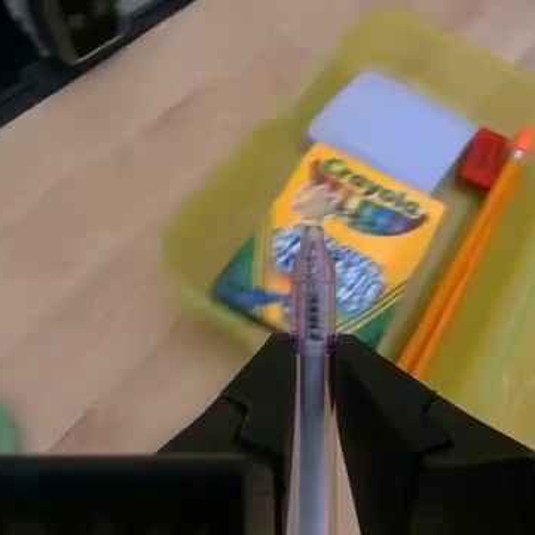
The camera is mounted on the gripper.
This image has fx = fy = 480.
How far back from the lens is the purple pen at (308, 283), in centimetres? 11.3 cm
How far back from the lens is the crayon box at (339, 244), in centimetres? 21.9 cm
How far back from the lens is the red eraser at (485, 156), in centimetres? 27.4 cm
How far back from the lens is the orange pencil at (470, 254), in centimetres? 25.2 cm
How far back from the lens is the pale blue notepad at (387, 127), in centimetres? 27.3 cm
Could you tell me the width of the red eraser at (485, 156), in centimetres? 2.3 cm
